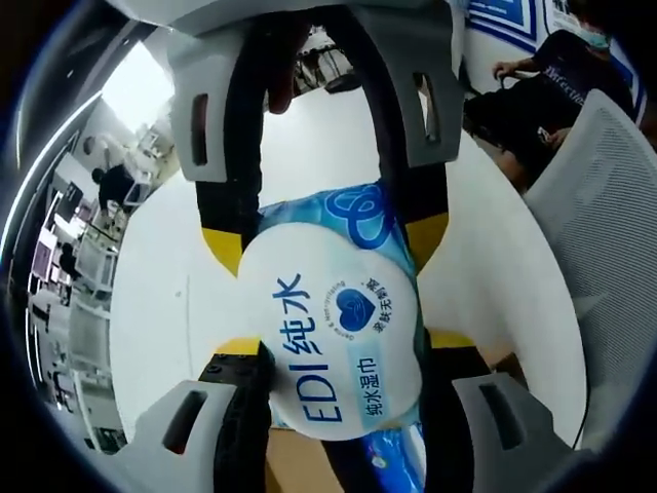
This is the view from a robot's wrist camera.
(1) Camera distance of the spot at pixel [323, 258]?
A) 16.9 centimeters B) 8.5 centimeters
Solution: B
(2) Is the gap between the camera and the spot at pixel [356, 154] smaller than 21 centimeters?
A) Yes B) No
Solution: B
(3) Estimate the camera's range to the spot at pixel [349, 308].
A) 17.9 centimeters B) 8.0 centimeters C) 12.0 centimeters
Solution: B
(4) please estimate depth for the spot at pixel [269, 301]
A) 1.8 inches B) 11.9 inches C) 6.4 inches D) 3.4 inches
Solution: D
